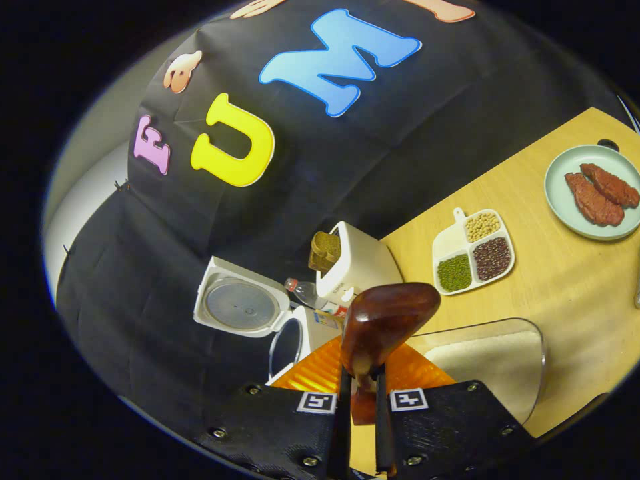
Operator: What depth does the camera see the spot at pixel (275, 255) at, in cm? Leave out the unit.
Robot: 88.3
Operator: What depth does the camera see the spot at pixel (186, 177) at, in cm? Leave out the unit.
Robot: 69.3
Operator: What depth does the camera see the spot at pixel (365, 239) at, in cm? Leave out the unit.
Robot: 48.8
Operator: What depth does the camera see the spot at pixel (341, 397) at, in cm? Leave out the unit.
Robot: 6.9
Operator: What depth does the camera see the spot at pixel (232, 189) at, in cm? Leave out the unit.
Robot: 69.4
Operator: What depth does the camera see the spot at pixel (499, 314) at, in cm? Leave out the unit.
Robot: 21.4
